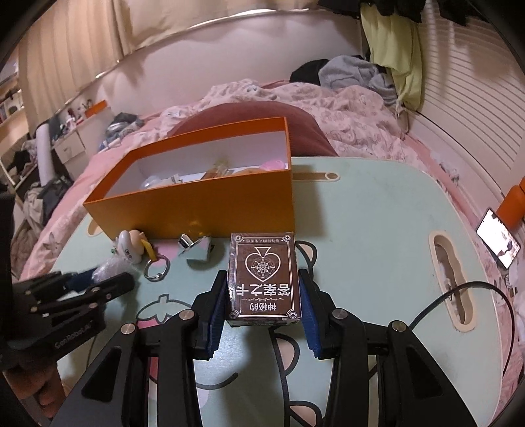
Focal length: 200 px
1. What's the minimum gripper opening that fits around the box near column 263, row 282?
38 mm.
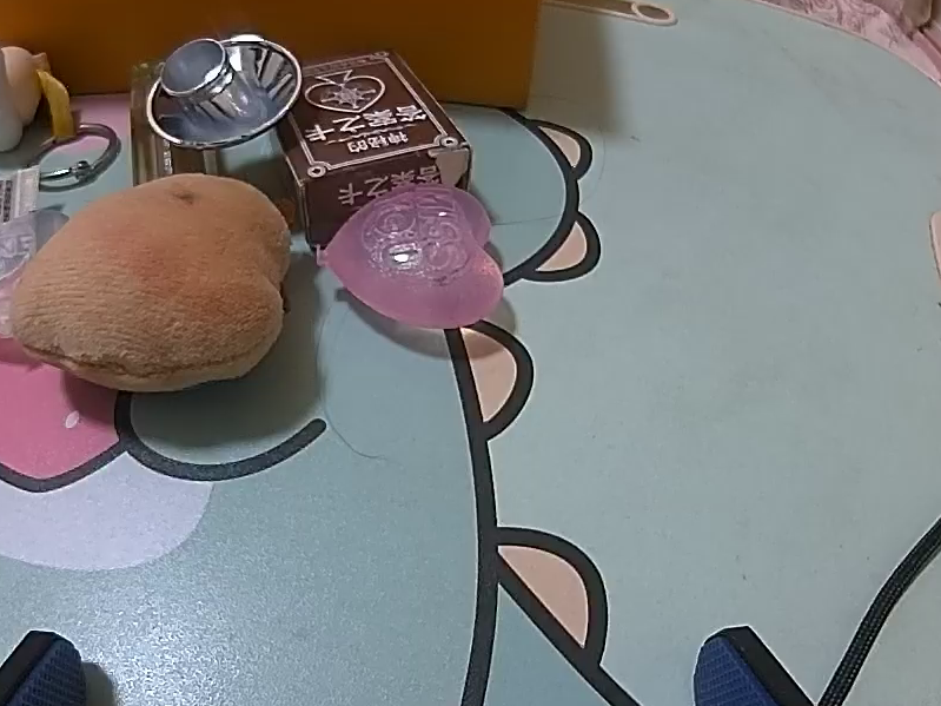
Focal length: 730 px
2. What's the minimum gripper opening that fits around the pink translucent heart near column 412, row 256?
30 mm.
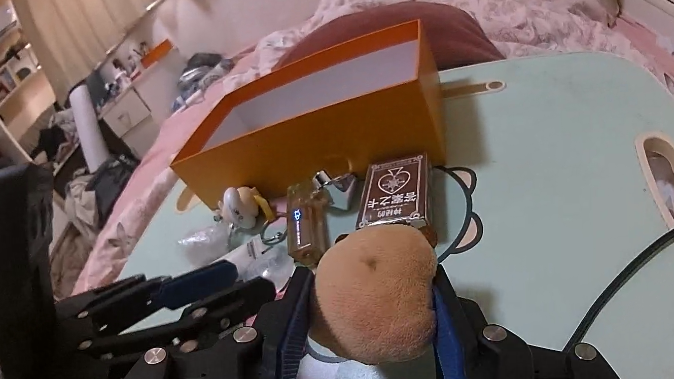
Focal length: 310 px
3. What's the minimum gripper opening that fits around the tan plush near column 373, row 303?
40 mm.
